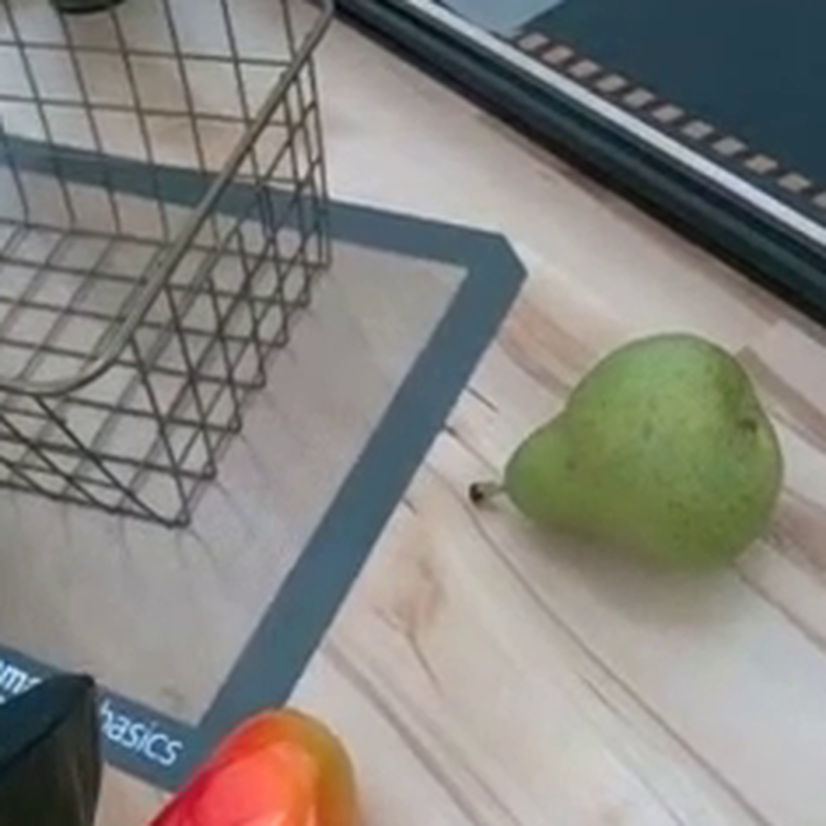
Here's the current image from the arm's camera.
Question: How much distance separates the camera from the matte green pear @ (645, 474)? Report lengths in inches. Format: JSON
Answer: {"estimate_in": 14.8}

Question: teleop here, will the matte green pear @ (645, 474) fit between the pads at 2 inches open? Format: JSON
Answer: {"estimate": false}

